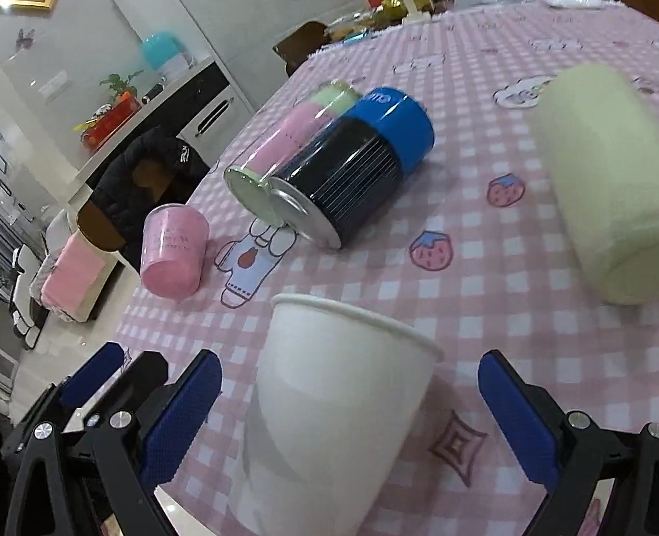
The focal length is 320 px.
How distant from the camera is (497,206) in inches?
6.96

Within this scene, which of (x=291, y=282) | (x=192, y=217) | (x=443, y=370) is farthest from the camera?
(x=192, y=217)

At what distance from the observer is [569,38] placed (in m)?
0.269

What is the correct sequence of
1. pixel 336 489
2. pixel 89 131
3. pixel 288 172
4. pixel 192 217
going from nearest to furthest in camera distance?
1. pixel 336 489
2. pixel 288 172
3. pixel 192 217
4. pixel 89 131

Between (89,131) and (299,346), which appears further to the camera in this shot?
(89,131)

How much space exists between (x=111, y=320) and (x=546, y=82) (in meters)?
2.479

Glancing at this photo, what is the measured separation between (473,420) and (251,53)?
61.43 inches

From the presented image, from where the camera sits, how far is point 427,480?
0.110 metres

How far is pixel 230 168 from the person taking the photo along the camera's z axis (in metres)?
0.232

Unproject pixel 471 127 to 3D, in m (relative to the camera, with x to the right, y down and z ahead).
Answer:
(0.119, -0.119, 0.236)

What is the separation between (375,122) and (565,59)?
295 mm

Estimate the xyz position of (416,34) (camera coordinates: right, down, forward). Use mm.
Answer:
(161, -452, 487)

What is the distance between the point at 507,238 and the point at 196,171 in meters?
1.010

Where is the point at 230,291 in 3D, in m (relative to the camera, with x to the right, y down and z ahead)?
(-0.078, 0.019, 0.248)

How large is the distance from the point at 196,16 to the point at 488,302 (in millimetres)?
1646

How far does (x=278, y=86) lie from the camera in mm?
1326

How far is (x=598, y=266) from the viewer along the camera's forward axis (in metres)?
0.090

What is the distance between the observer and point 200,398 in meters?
0.096

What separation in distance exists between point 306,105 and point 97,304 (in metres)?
2.805

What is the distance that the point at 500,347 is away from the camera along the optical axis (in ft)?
0.426

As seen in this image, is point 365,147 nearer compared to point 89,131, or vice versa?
point 365,147

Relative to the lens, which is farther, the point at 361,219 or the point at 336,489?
the point at 361,219

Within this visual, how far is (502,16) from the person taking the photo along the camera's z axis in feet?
1.321
